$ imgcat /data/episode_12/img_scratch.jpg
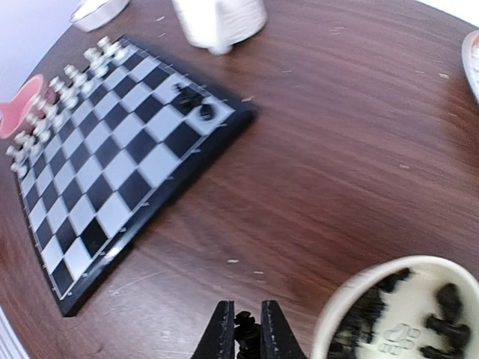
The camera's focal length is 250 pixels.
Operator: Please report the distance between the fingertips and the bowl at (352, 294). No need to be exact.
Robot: 8 centimeters.
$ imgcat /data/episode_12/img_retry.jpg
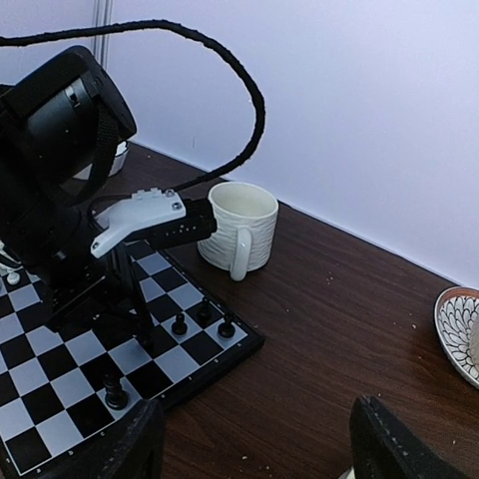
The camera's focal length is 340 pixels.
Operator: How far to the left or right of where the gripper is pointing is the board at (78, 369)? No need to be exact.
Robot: 16 centimeters left.
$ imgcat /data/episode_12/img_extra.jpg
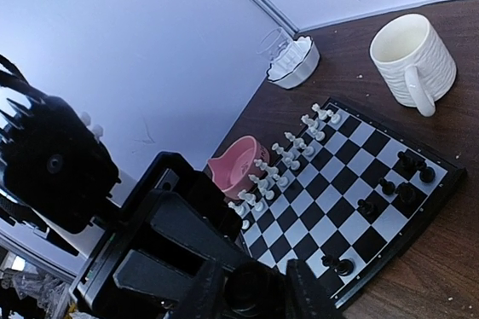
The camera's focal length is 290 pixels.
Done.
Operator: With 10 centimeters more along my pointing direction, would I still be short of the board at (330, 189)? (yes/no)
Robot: Yes.
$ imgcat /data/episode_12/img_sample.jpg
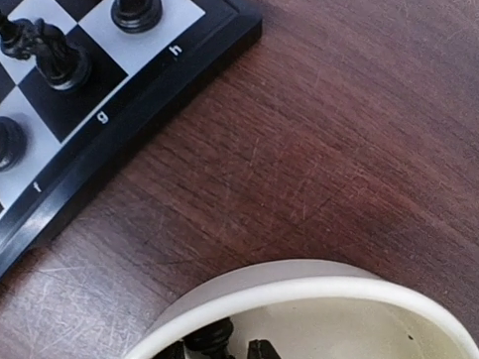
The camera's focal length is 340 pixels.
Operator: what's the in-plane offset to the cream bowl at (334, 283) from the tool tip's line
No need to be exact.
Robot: 3 centimeters right, 4 centimeters up.
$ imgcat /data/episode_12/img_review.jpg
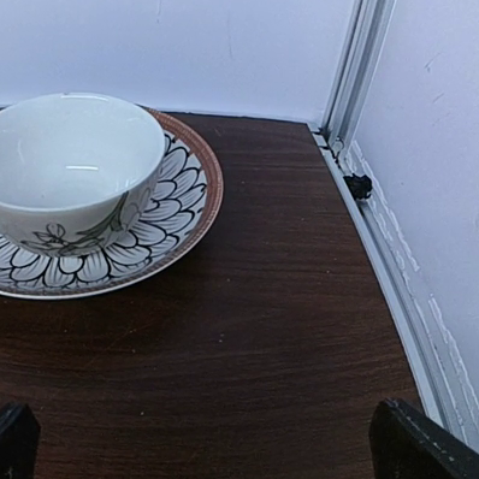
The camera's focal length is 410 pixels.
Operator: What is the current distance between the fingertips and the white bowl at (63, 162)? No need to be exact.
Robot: 21 centimeters.
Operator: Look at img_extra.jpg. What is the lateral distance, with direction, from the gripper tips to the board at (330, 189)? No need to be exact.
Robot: 10 centimeters right.
